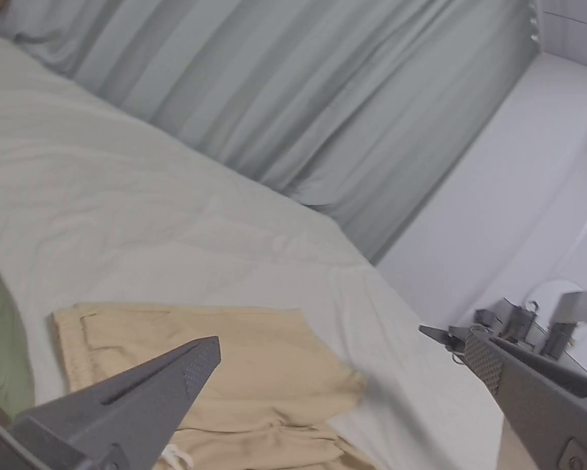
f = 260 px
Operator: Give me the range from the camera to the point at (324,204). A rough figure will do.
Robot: Approximately 5ft.
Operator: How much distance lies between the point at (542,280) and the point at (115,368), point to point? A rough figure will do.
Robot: Approximately 10ft.
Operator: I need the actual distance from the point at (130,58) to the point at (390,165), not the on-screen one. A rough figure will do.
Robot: Approximately 5ft.
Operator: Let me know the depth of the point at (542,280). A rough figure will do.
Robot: Approximately 6ft.
